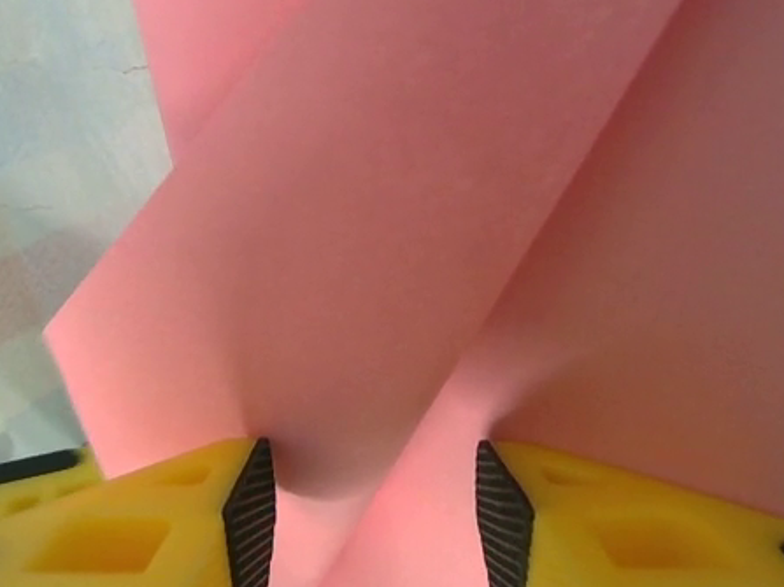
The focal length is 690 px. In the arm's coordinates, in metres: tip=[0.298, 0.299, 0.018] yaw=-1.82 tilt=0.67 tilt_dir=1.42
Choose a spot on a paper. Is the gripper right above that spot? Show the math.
Paper: at (516, 106)
Spot straight below the gripper: (378, 472)
Offset right in the image ≈ 0.012 m
Offset up in the image ≈ 0.054 m
Image right, in the arm's axes = (cos(yaw), sin(yaw)) = (cos(-1.82), sin(-1.82)) = (-0.247, -0.969)
Image up, in the arm's axes = (-sin(yaw), cos(yaw)) = (0.969, -0.247)
Move = offset right · image right + offset up · image up = 0.012 · (-0.247, -0.969) + 0.054 · (0.969, -0.247) = (0.049, -0.025) m
New position = tip + move = (0.298, 0.299) + (0.049, -0.025) = (0.347, 0.274) m
Distance to move = √(0.049² + (-0.025)²) = 0.055 m
Lined up (within 0.02 m)? 0.055 ≥ 0.02, so no
